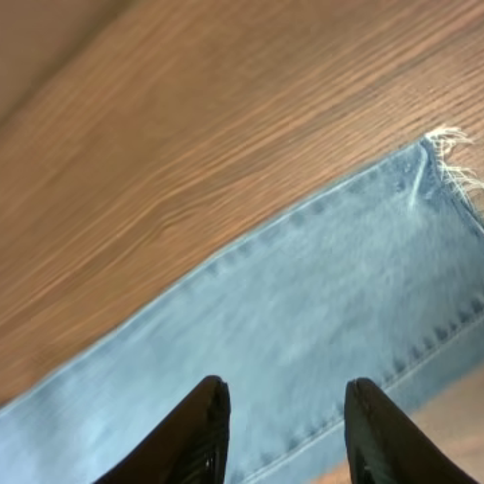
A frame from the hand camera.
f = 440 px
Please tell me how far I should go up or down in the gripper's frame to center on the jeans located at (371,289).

down by 0.070 meters

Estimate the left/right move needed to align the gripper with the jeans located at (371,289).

right by 0.053 meters

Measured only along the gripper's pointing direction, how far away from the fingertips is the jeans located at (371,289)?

0.163 meters

